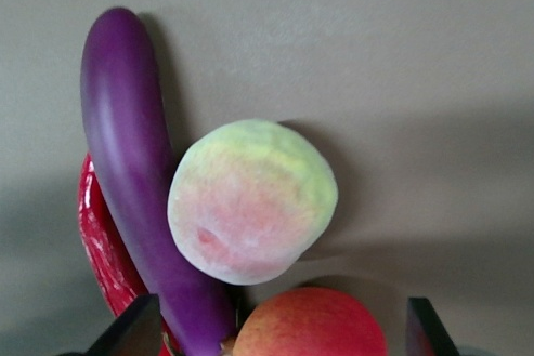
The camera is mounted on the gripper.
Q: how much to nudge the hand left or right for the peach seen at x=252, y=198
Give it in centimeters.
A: 1.4 cm left
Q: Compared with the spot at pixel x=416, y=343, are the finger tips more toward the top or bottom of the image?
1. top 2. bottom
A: 1
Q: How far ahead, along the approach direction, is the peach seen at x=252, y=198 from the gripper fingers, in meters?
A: 0.009 m
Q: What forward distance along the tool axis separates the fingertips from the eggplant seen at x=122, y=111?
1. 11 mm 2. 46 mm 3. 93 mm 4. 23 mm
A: 2
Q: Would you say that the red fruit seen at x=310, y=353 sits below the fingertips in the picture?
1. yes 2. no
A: 1
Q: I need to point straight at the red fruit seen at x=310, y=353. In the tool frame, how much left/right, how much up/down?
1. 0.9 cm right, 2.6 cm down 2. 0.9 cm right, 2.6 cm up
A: 1
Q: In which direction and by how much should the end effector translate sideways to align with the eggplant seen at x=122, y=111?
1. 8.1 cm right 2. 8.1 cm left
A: 2
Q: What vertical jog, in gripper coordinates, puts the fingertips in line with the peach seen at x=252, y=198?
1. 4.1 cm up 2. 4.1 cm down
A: 1
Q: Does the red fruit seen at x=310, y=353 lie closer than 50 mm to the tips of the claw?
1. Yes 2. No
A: 1
